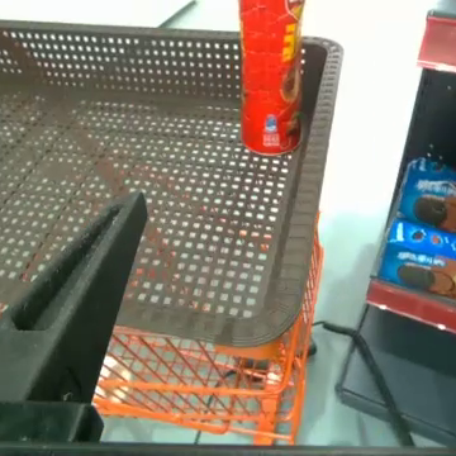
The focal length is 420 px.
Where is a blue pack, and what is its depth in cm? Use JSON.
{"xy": [430, 264], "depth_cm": 59.4}
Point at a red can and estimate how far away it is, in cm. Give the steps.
Position in the image: (271, 70)
Opposite edges: (242, 77), (300, 77)
Apparent span = 300 - 242 = 58 px
Actual span ≈ 5.2 cm
Distance from the camera = focal length × actual span / apparent span = 420 × 5.2 / 58 = 37.7 cm
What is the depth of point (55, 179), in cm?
42.4
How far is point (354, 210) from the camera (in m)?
1.475
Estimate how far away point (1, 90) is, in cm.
53.4
